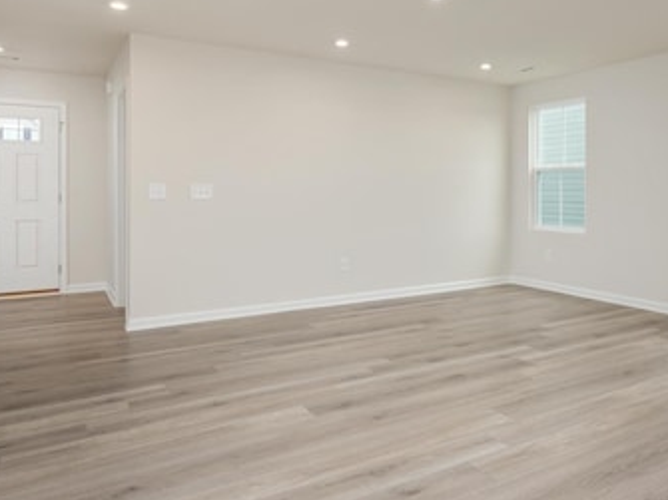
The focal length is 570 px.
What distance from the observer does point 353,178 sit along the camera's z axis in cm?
606

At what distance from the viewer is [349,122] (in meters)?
5.99

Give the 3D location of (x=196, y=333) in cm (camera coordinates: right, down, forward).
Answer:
(-106, 65, 509)

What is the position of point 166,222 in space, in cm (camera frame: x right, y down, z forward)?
(-139, -27, 538)

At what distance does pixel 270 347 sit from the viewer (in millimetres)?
4542

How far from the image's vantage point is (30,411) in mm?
3533

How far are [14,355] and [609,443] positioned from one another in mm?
4109

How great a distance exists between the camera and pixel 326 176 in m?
5.94

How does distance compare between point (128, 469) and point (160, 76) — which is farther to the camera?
point (160, 76)

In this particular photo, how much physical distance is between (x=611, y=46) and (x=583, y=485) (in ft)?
13.4

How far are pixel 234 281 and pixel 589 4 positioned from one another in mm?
3901

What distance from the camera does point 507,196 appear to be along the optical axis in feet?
23.0

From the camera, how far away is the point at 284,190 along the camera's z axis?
5.79 meters

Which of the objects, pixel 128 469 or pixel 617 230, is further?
pixel 617 230

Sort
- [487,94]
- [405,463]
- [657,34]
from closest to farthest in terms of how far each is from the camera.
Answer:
[405,463]
[657,34]
[487,94]

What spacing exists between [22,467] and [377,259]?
3.94 meters

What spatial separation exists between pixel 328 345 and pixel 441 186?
110 inches

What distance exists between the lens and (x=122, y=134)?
603cm

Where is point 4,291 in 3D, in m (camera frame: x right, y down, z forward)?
(-3.50, 0.40, 7.28)

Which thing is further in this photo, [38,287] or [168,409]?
[38,287]

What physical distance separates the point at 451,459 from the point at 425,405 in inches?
25.3

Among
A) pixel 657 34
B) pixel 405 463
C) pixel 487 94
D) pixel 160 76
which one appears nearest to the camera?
pixel 405 463

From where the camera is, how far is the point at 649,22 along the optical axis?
3.96 m
